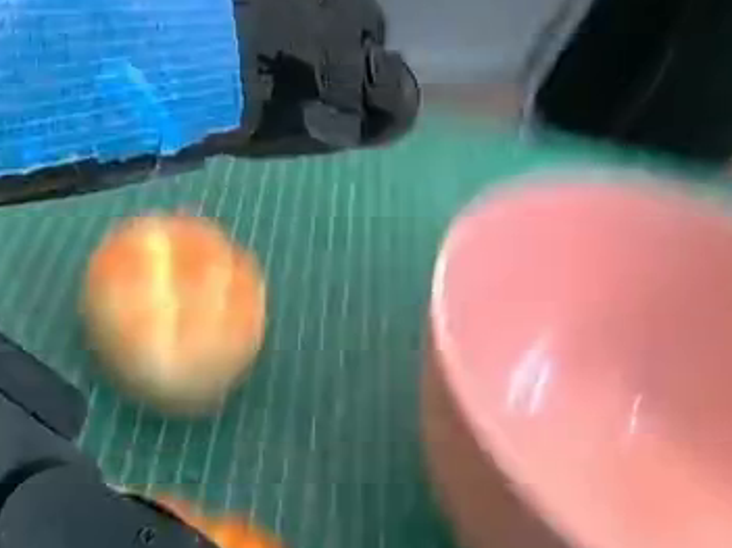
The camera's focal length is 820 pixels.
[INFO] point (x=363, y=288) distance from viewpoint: 397mm
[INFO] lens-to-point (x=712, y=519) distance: 336mm
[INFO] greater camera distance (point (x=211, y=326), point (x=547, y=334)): Point (x=547, y=334)
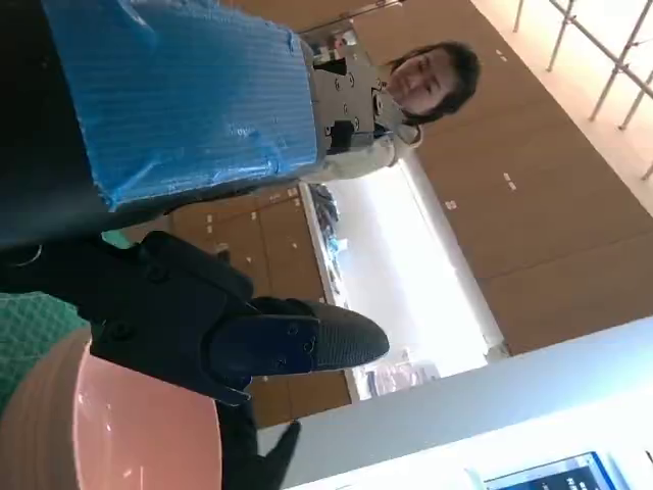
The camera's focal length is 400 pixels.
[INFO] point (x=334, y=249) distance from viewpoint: 2386mm
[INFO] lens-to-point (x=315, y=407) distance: 1682mm
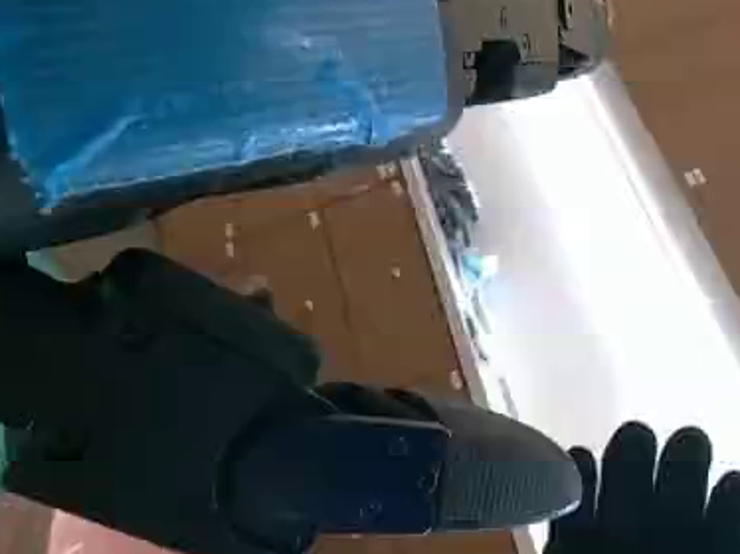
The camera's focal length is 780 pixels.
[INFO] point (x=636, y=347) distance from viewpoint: 2052mm
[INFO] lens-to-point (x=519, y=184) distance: 2503mm
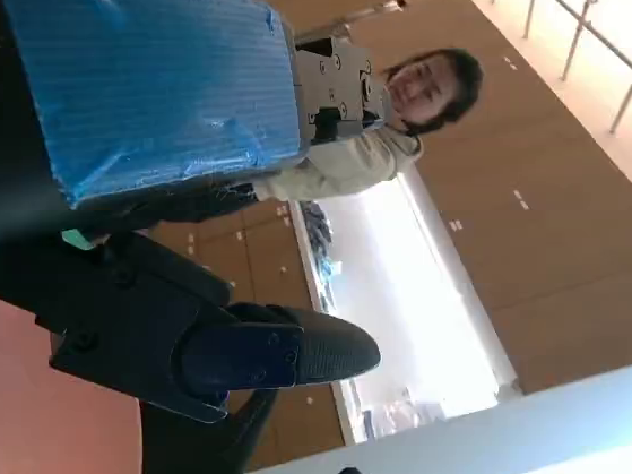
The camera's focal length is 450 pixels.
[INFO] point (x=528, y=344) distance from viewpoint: 1688mm
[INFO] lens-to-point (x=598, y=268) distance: 1781mm
